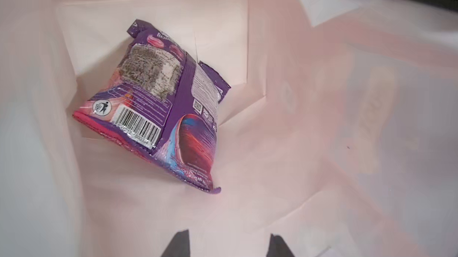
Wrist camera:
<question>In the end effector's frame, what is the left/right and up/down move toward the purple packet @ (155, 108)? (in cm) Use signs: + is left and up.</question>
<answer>[6.9, -2.3]</answer>
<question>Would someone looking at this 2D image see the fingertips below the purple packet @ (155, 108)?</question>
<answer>yes</answer>
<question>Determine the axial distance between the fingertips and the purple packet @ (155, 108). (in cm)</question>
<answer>13.7</answer>
